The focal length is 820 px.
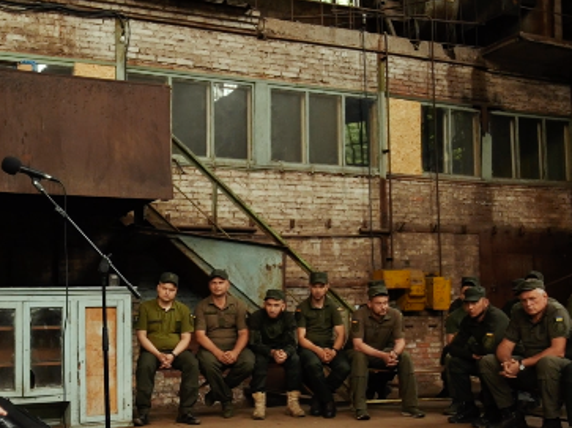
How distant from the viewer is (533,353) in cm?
704

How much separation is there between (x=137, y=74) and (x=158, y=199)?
3.26 m

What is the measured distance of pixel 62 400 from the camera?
745 cm

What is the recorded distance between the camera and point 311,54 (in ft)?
41.7

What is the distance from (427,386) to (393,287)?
153 cm

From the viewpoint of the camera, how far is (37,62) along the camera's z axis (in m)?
11.0

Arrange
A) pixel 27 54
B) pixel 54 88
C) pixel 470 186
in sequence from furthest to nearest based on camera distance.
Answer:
1. pixel 470 186
2. pixel 27 54
3. pixel 54 88

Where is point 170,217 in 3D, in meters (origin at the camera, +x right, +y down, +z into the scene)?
(-1.51, 0.07, 10.96)

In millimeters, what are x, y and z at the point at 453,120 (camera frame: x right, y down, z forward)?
(2725, -1503, 13384)

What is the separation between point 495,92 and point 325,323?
6.53 m

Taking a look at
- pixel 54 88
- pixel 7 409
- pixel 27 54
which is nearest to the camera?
pixel 7 409

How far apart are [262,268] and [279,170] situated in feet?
7.67

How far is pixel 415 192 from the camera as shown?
12791mm

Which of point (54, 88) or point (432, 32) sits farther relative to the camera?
point (432, 32)

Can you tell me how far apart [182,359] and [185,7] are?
5.71m

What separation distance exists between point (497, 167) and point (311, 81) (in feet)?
11.5

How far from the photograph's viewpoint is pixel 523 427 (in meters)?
6.98

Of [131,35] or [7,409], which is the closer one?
[7,409]

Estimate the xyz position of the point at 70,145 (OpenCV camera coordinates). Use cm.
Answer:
(-222, -69, 864)

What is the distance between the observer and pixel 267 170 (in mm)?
11972

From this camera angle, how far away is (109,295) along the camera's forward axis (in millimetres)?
7869

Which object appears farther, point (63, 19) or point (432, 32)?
point (432, 32)

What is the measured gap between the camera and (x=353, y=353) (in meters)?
8.47
